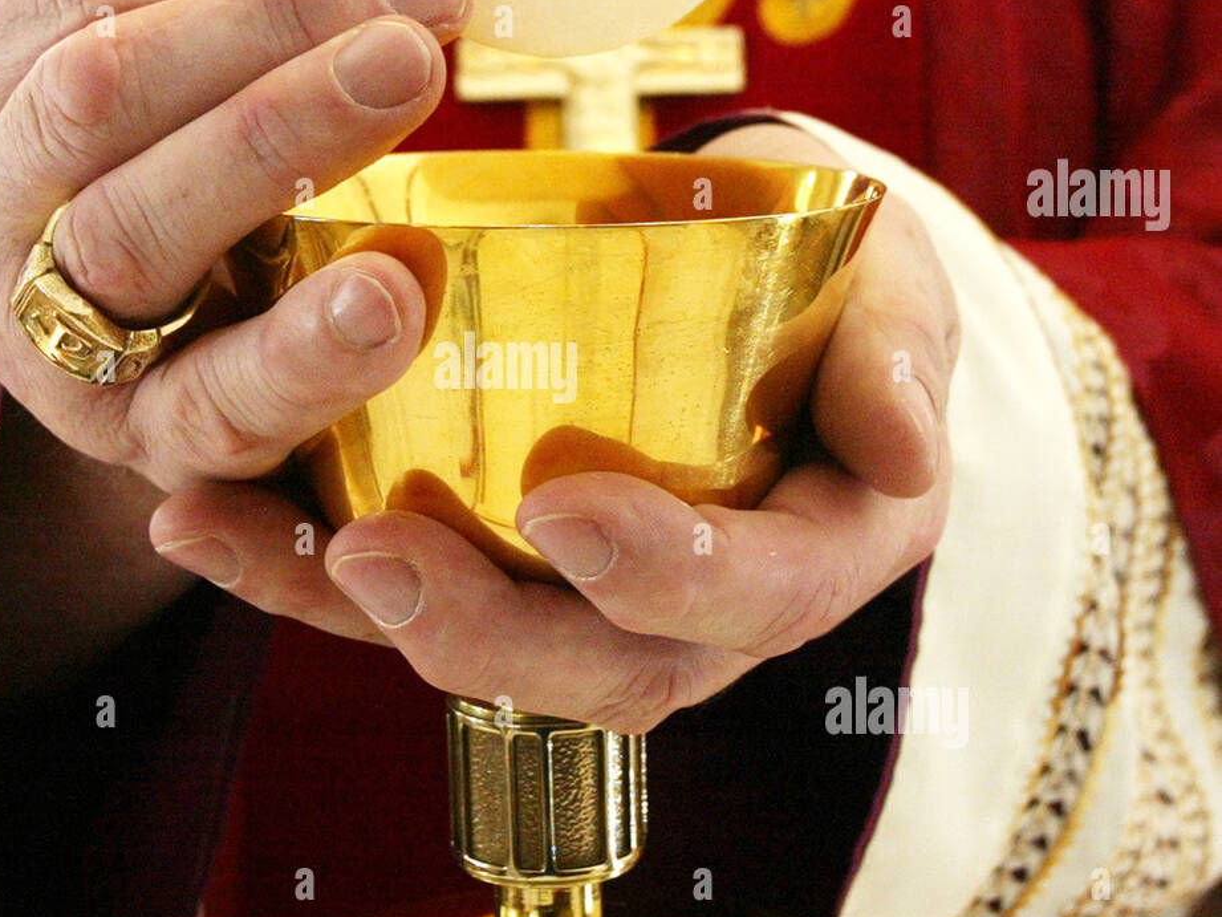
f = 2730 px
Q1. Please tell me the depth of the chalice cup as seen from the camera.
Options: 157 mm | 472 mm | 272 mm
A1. 472 mm

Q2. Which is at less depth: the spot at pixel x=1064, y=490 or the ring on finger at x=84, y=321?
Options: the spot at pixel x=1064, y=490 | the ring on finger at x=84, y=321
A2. the ring on finger at x=84, y=321

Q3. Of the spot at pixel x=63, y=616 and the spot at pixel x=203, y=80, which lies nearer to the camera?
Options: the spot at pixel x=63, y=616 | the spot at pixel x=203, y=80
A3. the spot at pixel x=203, y=80

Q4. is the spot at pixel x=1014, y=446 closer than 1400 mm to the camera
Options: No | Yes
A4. Yes

